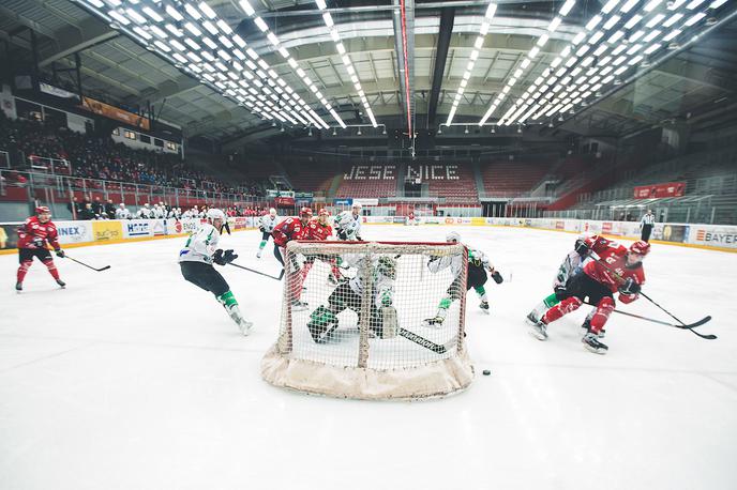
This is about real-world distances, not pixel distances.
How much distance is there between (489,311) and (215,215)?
3.73 metres

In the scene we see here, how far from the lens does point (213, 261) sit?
11.5 feet

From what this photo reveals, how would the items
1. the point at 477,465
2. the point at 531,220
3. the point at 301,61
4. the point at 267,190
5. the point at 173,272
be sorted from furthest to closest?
the point at 267,190 > the point at 531,220 > the point at 301,61 > the point at 173,272 > the point at 477,465

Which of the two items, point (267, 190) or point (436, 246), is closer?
point (436, 246)

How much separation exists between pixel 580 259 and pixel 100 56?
23.2 metres

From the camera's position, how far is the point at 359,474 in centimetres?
157

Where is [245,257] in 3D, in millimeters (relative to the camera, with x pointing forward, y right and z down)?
(8766, -3526, 354)

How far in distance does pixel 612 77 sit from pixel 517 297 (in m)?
18.2

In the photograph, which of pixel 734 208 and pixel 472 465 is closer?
pixel 472 465

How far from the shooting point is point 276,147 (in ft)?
127

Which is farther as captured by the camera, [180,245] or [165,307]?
[180,245]

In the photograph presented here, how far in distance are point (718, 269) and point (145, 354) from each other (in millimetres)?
11595

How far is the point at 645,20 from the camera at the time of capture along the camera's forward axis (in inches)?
452

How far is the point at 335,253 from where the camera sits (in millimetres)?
2283

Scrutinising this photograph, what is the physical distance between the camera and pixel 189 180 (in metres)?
25.5

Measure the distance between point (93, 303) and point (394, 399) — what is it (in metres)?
4.77

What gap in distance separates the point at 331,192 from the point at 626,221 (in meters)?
27.5

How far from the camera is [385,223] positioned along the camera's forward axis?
89.2ft

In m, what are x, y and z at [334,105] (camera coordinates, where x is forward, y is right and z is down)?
(25.72, -2.85, -11.79)

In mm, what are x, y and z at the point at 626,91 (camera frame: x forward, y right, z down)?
(20578, 17386, -10374)

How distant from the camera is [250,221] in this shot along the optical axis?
21797 mm

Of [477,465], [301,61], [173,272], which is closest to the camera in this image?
[477,465]

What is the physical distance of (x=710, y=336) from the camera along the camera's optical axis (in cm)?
332
